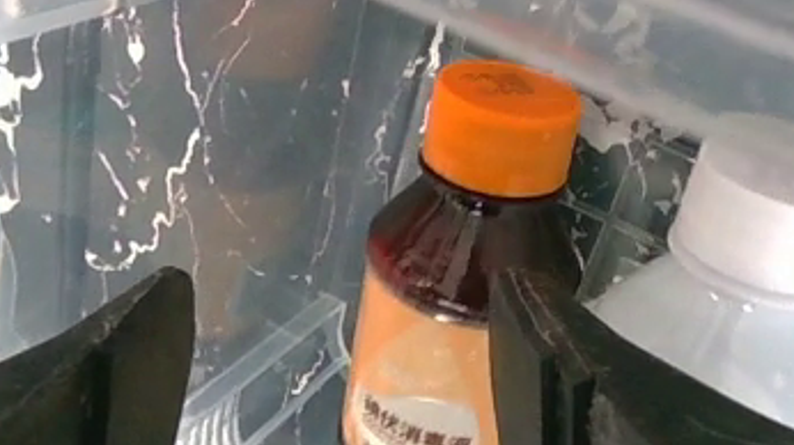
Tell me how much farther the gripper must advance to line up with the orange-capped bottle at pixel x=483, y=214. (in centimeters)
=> Approximately 1.9 centimeters.
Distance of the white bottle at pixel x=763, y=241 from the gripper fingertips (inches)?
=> Approximately 2.7 inches.
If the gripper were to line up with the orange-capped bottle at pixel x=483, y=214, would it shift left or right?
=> Right.
